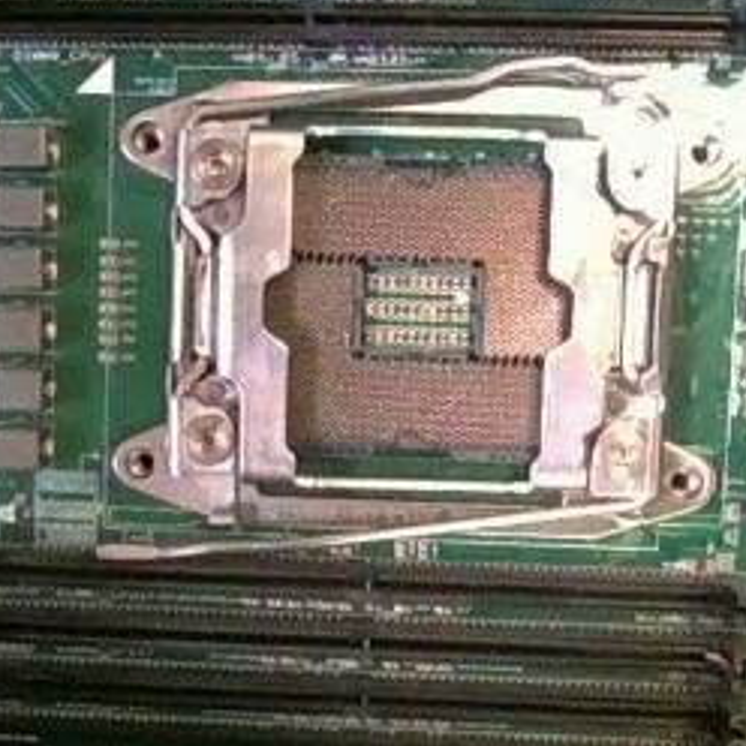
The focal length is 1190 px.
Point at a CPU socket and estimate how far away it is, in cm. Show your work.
Pixel: (425, 263)
Edge pixels: (174, 286), (667, 300)
Span in the image = sqrt((667 - 174)**2 + (300 - 286)**2) = 493 px
Actual span ~ 8.2 cm
Depth = focal length * actual span / span in the image = 1190 * 8.2 / 493 = 19.8 cm
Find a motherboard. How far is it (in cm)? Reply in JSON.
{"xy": [485, 278], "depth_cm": 20.0}
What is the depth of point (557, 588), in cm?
20.3
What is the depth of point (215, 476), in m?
0.206
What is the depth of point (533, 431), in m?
0.201
